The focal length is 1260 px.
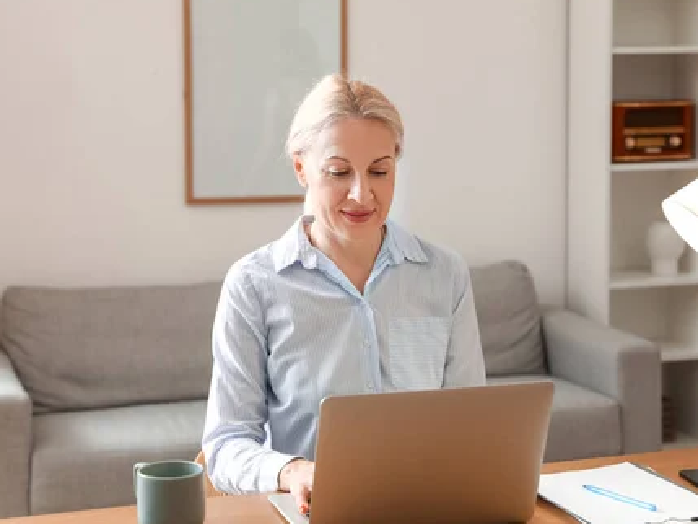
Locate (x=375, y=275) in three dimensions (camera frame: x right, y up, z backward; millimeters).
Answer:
(48, -25, -2322)

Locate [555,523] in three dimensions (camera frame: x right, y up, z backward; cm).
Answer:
(31, -39, -186)

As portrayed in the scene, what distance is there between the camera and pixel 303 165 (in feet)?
7.58

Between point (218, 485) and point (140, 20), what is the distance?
2405mm

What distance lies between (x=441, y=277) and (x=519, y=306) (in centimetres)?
213

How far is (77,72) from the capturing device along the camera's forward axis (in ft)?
13.7

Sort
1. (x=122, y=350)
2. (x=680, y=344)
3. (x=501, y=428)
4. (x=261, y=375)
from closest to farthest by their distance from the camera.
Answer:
1. (x=501, y=428)
2. (x=261, y=375)
3. (x=122, y=350)
4. (x=680, y=344)

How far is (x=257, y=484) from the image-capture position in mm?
2048

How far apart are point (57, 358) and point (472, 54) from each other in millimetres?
1847

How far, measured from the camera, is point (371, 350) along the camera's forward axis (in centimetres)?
228

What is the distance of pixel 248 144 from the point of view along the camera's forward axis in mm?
4365

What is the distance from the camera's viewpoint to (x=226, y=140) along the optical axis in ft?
14.2

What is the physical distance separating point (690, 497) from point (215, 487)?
811 mm

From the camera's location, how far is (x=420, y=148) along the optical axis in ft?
15.1

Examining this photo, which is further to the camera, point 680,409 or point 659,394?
point 680,409

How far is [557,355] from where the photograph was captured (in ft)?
14.5

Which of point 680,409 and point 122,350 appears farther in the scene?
point 680,409

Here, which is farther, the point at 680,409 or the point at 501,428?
the point at 680,409

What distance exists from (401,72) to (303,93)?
385mm

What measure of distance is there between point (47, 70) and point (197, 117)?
1.69 feet

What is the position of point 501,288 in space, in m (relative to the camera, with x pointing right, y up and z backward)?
(0.54, -0.10, -4.47)

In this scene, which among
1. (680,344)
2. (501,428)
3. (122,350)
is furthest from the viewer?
(680,344)

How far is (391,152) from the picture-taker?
2.26 meters
